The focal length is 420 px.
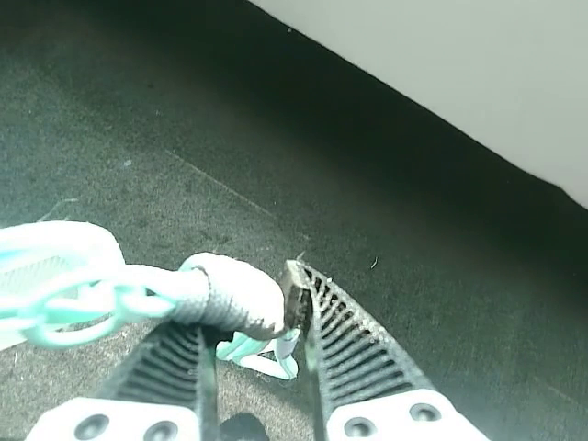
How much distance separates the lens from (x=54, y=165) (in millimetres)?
230

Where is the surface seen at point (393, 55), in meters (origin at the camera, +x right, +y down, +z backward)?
(0.079, -0.120, -0.317)

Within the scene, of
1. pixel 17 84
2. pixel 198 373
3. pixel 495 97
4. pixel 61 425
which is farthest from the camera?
pixel 495 97

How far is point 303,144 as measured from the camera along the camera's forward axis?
26.9 centimetres

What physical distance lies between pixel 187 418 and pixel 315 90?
0.800 ft

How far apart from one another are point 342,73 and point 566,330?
0.223m

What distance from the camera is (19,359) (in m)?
0.198

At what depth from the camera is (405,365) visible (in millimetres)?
94

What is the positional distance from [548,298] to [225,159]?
8.82 inches

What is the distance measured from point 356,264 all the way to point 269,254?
2.09 inches

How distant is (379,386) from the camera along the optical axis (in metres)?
0.090

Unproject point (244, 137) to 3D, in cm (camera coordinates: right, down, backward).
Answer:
(-2.8, -4.8, -26.1)

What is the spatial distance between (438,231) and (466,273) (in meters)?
0.031

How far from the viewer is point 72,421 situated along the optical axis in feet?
0.232

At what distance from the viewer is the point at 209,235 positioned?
0.776 feet

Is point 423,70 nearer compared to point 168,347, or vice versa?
point 168,347

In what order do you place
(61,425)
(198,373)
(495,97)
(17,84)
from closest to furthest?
1. (61,425)
2. (198,373)
3. (17,84)
4. (495,97)

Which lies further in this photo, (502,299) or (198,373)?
(502,299)

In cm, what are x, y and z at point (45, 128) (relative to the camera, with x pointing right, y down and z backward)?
(-13.7, -4.9, -23.5)

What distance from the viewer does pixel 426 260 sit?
0.261m

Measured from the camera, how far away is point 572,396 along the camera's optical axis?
0.252m

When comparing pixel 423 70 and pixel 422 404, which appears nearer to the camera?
pixel 422 404

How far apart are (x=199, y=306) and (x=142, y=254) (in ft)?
0.442
